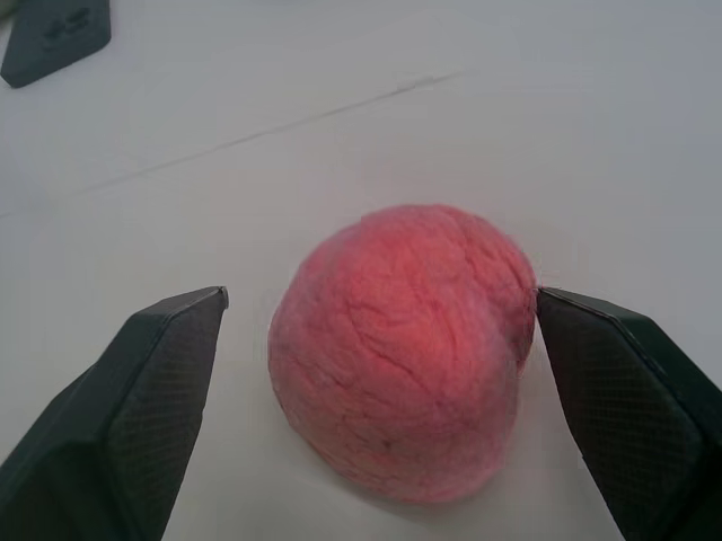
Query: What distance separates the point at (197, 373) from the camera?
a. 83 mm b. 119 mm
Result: a.
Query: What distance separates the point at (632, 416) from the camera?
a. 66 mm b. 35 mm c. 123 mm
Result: a.
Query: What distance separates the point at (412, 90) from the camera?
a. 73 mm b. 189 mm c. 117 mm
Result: b.
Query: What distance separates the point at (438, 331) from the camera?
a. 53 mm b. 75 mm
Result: b.
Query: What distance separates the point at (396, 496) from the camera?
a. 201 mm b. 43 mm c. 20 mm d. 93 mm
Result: d.
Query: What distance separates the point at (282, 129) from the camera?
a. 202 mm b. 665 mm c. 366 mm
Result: a.
